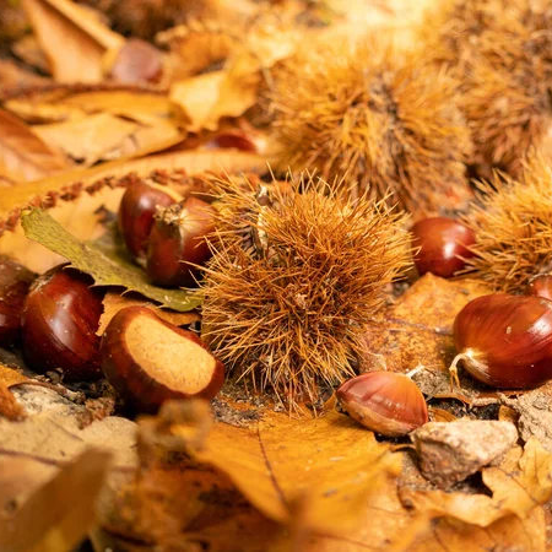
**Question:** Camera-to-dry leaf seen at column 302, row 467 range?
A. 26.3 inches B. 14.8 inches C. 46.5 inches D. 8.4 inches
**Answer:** D

